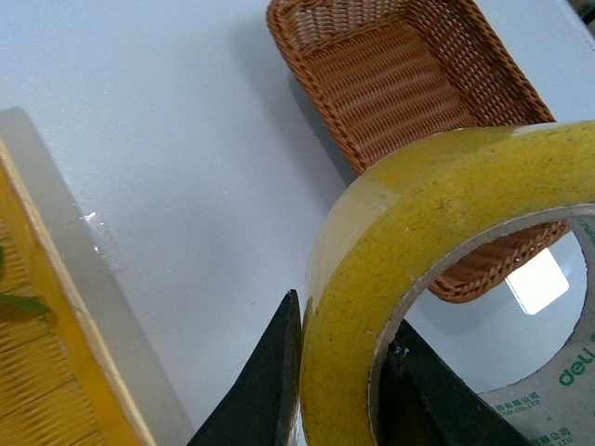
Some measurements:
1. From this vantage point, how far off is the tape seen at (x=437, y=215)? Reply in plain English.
Close to 2.7in.
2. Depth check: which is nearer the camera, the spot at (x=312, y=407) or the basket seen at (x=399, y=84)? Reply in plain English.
The spot at (x=312, y=407) is closest.
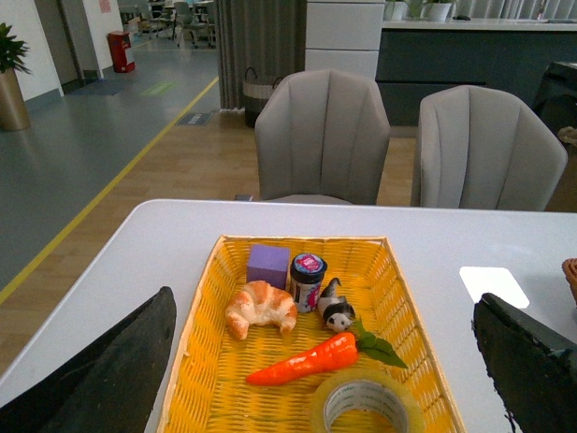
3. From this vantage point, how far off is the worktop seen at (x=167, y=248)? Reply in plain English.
Close to 28.0in.
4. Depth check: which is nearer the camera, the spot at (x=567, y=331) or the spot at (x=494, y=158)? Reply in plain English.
The spot at (x=567, y=331) is closest.
